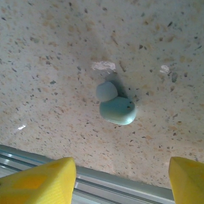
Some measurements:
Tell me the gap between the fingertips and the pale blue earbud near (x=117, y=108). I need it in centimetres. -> 3.2
